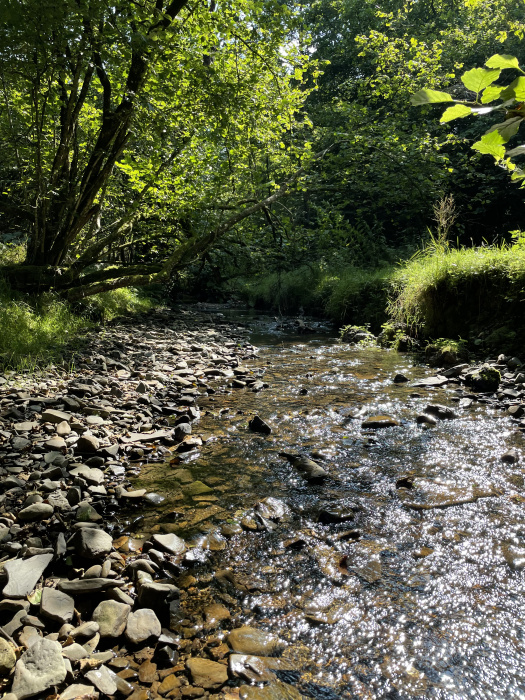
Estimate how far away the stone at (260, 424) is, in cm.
463.7
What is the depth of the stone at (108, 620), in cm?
201.8
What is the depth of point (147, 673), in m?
1.820
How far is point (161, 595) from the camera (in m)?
2.117
